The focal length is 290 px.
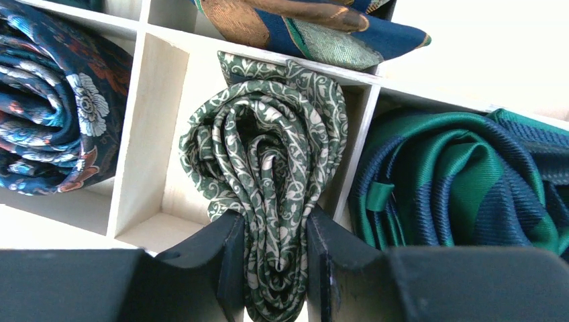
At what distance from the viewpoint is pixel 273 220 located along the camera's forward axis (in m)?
0.102

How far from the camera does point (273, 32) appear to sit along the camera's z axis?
0.117 meters

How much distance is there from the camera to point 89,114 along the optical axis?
0.130 meters

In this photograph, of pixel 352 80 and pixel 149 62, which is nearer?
pixel 352 80

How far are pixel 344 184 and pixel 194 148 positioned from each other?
2.54 inches

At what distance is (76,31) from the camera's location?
0.140 meters

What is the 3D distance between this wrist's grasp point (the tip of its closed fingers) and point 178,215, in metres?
0.077

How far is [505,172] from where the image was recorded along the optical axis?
0.351 ft

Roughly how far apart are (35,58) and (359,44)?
0.141 meters

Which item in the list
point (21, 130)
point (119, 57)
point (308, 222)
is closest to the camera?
point (308, 222)

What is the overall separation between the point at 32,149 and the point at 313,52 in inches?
5.43

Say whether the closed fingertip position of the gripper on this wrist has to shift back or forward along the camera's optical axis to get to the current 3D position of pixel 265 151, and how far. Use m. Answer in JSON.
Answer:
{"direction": "back", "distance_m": 0.037}

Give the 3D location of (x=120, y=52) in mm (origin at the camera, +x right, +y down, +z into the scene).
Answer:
(-90, -63, 161)

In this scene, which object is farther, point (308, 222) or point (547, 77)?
point (547, 77)

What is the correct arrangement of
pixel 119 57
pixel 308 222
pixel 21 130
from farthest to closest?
pixel 119 57, pixel 21 130, pixel 308 222

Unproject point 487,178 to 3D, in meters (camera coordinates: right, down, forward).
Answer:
(0.077, 0.005, 0.107)

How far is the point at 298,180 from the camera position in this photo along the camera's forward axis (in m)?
0.103

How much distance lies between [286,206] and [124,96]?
0.354ft

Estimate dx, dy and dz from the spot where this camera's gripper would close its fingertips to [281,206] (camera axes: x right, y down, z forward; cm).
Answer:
(0.3, -0.3, -4.4)

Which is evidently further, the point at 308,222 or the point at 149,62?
the point at 149,62

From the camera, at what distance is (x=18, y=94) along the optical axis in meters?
0.134

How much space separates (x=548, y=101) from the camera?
152 mm

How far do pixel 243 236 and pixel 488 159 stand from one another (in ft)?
0.306

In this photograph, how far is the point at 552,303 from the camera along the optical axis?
29mm

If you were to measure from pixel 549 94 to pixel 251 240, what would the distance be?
0.175 meters

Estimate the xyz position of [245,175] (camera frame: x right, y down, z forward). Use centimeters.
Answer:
(-1.3, 0.4, 10.4)

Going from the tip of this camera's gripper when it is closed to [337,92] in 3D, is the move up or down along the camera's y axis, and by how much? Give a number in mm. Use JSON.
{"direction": "up", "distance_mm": 46}
